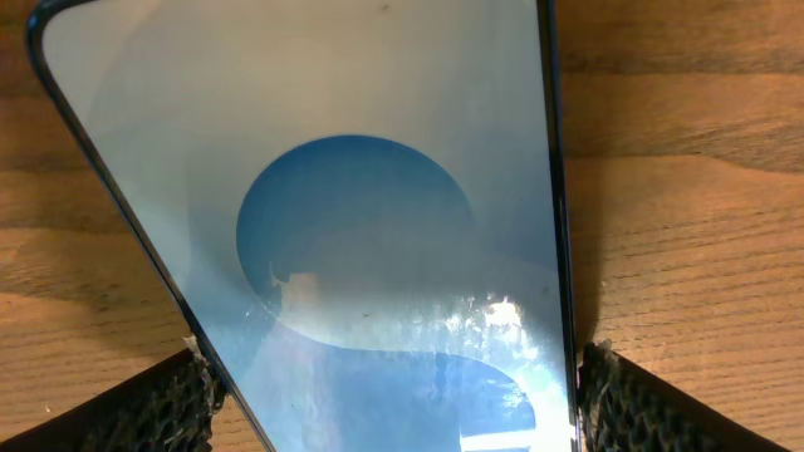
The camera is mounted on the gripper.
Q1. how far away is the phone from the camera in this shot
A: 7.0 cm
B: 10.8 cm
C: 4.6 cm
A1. A

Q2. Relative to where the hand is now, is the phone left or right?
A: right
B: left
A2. B

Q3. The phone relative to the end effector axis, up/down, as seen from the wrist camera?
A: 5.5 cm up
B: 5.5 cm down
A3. A

